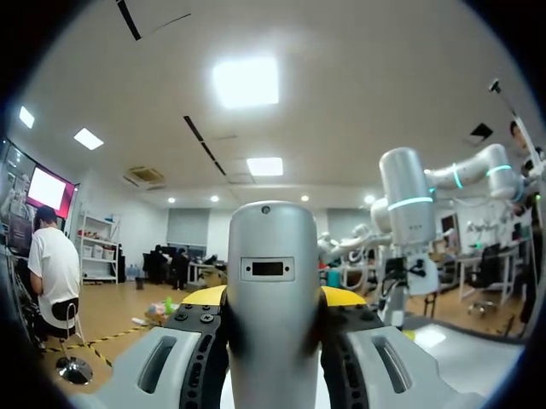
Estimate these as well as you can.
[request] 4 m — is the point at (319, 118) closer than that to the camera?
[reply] yes
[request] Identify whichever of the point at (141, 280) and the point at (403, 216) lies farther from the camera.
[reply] the point at (141, 280)
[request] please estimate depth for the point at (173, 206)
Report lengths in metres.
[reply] roughly 5.16 m
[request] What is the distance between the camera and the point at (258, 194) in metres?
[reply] roughly 4.35 m
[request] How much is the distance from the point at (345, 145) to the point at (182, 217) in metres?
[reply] roughly 5.03 m
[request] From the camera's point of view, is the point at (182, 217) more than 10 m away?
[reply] no
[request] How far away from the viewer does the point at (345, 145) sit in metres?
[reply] roughly 2.52 m
